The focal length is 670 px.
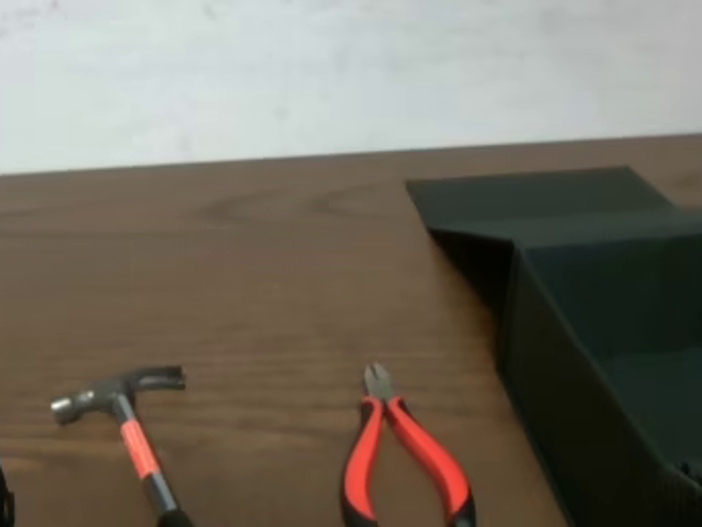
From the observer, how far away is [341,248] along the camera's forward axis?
474 mm

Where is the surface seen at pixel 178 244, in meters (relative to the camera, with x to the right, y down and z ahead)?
(-0.126, -0.014, 0.483)

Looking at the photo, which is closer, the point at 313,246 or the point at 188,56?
the point at 313,246

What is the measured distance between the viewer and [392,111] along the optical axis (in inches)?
23.50

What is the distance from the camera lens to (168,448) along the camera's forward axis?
1.049 ft

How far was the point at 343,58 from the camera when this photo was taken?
1.862 ft

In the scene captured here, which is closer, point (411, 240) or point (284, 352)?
point (284, 352)

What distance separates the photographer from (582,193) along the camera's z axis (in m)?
0.540

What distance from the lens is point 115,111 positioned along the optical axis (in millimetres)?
570

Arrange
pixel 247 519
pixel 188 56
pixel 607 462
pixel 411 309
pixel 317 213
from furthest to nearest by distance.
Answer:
pixel 188 56
pixel 317 213
pixel 411 309
pixel 247 519
pixel 607 462

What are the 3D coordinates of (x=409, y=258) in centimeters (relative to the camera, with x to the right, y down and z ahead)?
(4.0, -0.4, 46.3)

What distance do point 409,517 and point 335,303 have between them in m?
0.162

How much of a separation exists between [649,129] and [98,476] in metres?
0.566

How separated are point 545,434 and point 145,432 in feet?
0.630

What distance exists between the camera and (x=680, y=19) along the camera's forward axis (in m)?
0.581

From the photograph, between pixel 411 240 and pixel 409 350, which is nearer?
pixel 409 350

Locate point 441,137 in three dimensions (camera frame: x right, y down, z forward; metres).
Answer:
(0.084, -0.116, 0.615)

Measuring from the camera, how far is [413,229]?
496 millimetres

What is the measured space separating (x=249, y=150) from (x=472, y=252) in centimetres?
24.1

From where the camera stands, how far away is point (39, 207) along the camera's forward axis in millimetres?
537

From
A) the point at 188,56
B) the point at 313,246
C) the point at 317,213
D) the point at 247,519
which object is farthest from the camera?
the point at 188,56

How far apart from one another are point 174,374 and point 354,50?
1.089ft

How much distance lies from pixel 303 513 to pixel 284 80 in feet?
1.284
